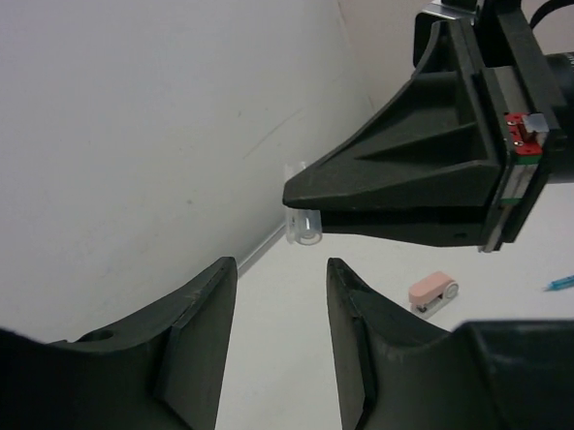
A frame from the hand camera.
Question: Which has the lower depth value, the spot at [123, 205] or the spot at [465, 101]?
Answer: the spot at [465, 101]

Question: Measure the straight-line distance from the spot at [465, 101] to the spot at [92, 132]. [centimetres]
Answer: approx. 51.6 centimeters

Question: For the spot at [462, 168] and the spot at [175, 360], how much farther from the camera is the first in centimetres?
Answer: approx. 5.3 centimeters

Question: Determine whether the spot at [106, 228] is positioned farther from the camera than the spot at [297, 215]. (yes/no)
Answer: yes

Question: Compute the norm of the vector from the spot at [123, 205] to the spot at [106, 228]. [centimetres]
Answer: approx. 4.1 centimeters

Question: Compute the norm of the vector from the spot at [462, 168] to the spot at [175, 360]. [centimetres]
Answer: approx. 10.8 centimeters

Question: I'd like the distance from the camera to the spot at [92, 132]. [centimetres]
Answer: approx. 53.1 centimeters

